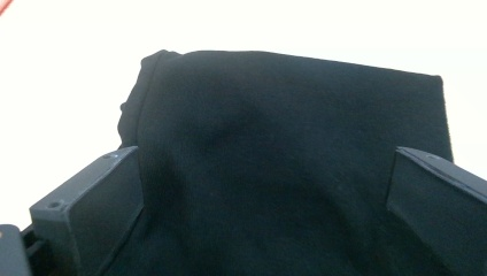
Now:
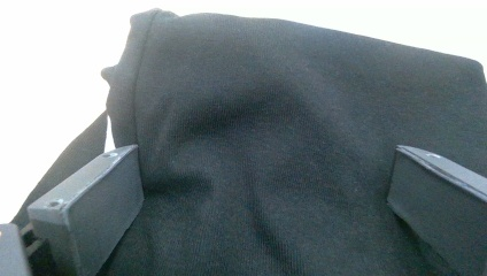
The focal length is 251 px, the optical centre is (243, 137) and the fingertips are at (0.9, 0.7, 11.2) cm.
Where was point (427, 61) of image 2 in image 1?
[391, 79]
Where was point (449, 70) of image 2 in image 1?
[411, 86]
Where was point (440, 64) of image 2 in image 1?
[402, 81]
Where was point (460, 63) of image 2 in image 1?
[419, 80]
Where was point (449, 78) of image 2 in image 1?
[411, 93]
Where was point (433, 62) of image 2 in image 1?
[396, 80]
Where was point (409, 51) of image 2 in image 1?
[375, 71]
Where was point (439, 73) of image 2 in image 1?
[402, 88]
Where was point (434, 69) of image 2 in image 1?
[397, 85]
